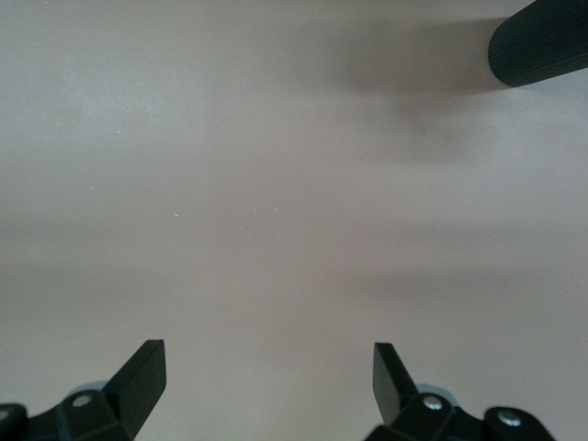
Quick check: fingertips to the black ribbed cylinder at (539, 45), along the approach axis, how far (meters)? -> 0.249 m.
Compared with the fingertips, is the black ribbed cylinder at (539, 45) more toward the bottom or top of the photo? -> Top.
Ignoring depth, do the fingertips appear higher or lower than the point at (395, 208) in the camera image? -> Lower.
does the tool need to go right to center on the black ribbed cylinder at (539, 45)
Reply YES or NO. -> YES.
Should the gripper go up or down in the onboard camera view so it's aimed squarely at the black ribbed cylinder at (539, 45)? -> Up.
